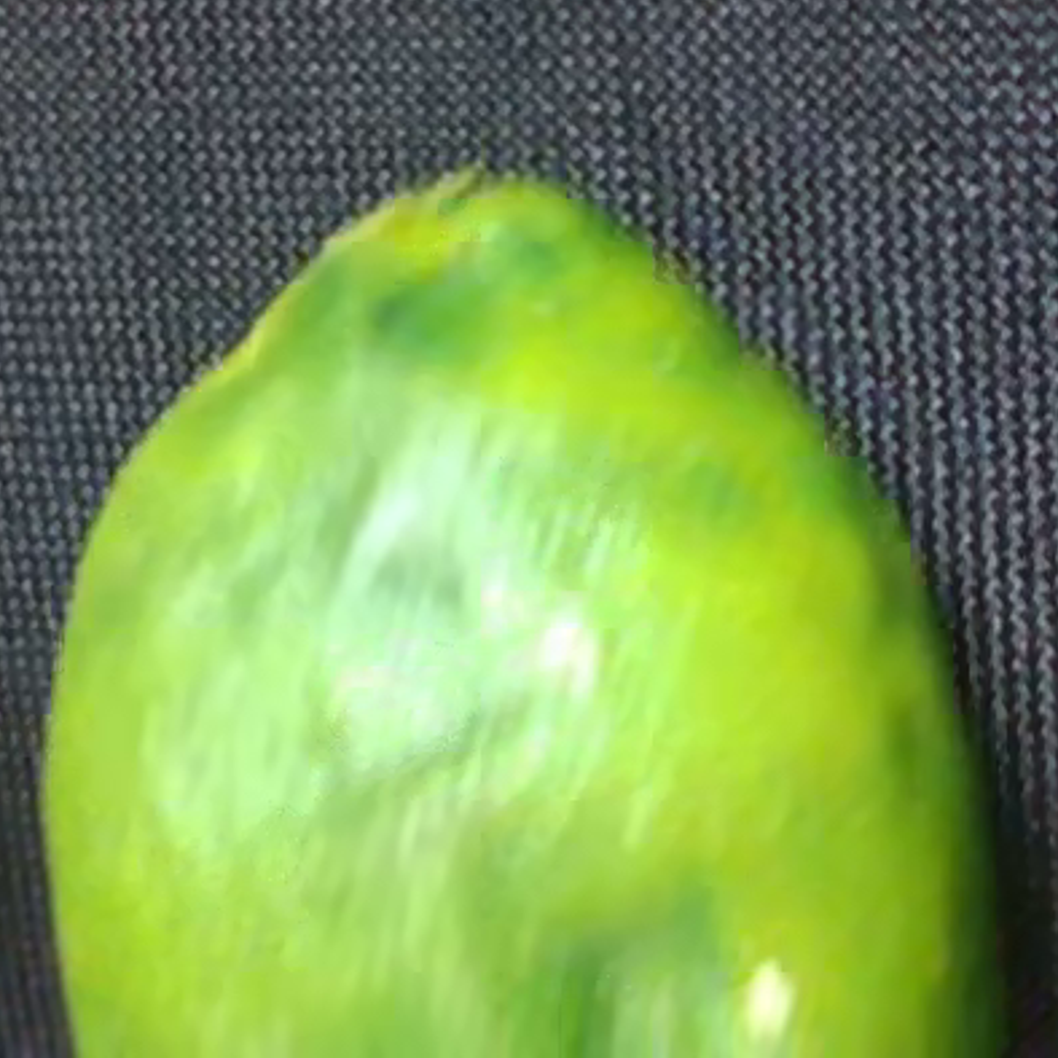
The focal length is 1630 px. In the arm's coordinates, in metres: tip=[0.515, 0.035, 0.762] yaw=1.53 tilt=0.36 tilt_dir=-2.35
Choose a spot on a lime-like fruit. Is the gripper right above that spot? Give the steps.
Lime-like fruit: at (508, 659)
Spot straight below the gripper: (519, 823)
Gap right in the image ≈ 0.005 m
Gap up in the image ≈ 0.021 m
Image right, in the arm's axes = (cos(yaw), sin(yaw)) = (cos(1.53), sin(1.53)) = (0.041, 0.999)
Image up, in the arm's axes = (-sin(yaw), cos(yaw)) = (-0.999, 0.041)
Move = gap right × image right + gap up × image up = 0.005 × (0.041, 0.999) + 0.021 × (-0.999, 0.041) = (-0.021, 0.006) m
New position = tip + move = (0.515, 0.035) + (-0.021, 0.006) = (0.494, 0.041) m
Distance to move = √((-0.021)² + 0.006²) = 0.022 m
Lined up (within 0.02 m)? 0.022 ≥ 0.02, so no
